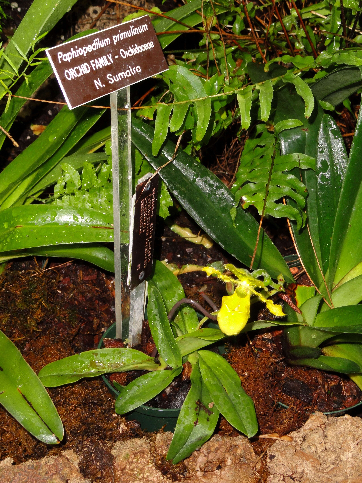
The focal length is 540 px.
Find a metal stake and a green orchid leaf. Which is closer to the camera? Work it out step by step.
Metal stake: at (122, 222), depth ≈ 51.8 cm
Green orchid leaf: at (211, 204), depth ≈ 58.9 cm
Depths: 51.8 < 58.9
Closer to the camera: metal stake
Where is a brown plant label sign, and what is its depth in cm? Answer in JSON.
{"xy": [107, 61], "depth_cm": 46.6}
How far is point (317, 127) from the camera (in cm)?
59.9
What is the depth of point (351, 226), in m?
0.58
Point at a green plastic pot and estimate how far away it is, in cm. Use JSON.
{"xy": [143, 411], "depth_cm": 55.8}
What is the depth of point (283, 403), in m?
0.59
